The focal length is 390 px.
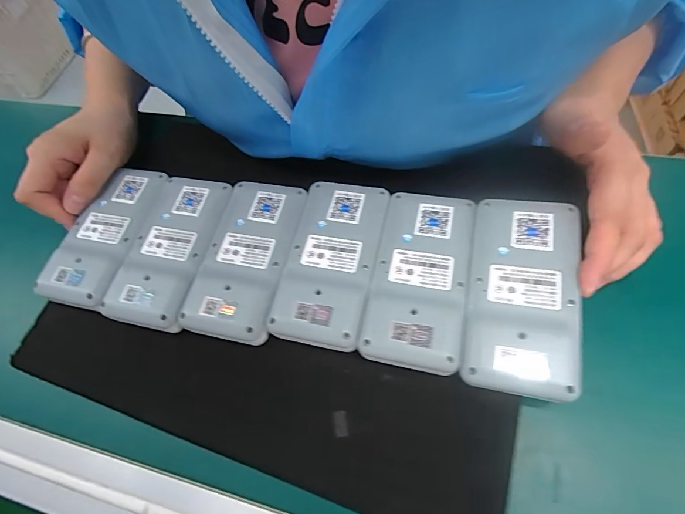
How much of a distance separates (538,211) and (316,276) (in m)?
0.151

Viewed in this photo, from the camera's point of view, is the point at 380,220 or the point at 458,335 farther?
the point at 380,220

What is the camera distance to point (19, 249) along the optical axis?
48.9 centimetres

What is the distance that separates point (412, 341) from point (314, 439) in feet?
0.278

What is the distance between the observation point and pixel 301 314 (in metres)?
0.247

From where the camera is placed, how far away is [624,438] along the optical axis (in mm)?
456

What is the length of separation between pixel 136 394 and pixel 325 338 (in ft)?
0.456

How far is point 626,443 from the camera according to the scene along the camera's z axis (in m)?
0.453

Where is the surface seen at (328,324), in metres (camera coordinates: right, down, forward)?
(-0.009, 0.043, 0.242)

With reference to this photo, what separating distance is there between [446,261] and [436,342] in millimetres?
56

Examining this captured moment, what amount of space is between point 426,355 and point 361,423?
0.058m

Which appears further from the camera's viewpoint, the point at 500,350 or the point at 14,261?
the point at 14,261

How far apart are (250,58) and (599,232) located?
224mm

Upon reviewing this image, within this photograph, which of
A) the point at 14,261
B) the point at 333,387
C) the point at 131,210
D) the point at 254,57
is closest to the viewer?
the point at 254,57

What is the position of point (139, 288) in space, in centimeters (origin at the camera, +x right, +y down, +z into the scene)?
(-14.2, 2.2, 27.1)

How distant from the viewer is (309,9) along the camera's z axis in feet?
0.676

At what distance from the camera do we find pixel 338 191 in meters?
0.291

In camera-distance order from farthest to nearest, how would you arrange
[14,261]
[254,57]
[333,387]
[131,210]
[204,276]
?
[14,261] → [131,210] → [204,276] → [333,387] → [254,57]

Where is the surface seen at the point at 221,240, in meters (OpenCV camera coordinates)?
(-0.090, -0.012, 0.287)

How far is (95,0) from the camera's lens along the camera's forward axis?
236mm

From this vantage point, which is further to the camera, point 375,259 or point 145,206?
point 145,206

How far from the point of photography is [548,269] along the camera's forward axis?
235mm

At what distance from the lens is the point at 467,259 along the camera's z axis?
0.833 feet
